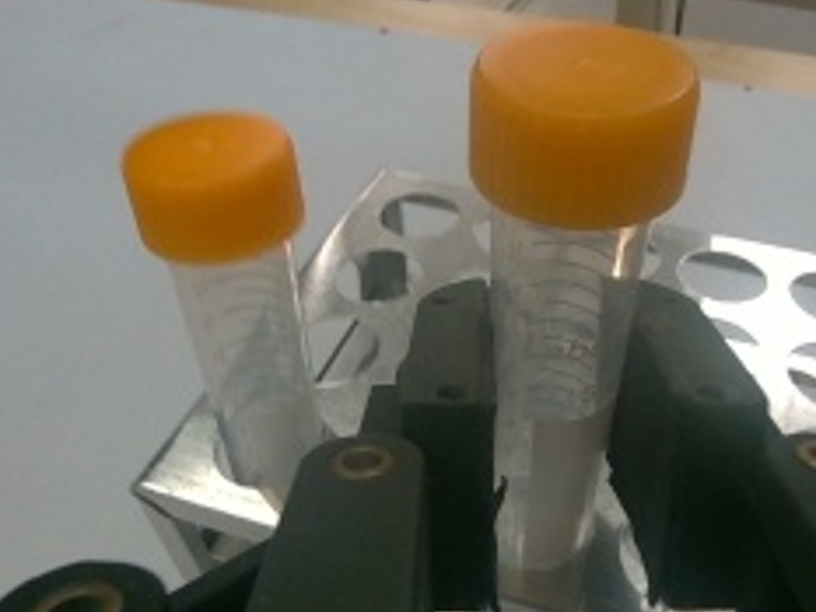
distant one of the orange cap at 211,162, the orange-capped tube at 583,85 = The orange cap
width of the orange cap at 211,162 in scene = 1.9 cm
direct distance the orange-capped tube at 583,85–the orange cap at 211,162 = 5.2 cm
